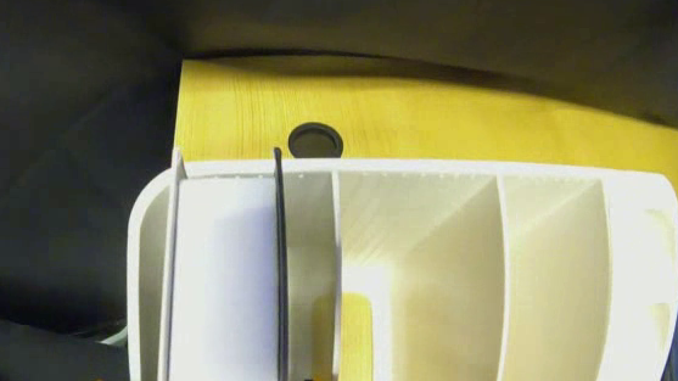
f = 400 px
I need to know which of pixel x=366, y=345 and the book near x=222, y=364 is farther from the camera.
=> pixel x=366, y=345
Give the depth of pixel x=505, y=140 relative to the camera.
=> 42.6 cm
How far does the camera sit from pixel x=244, y=13?
=> 26.4 cm
Give the depth of pixel x=301, y=145 relative to the camera.
=> 36.6 cm
Quick one: depth of pixel x=89, y=20?
=> 21.5 cm
Estimate how far from the lens pixel x=220, y=319 is.
=> 10.8 cm
Find the distance between pixel x=230, y=32 and the camera.
=> 28.9 cm
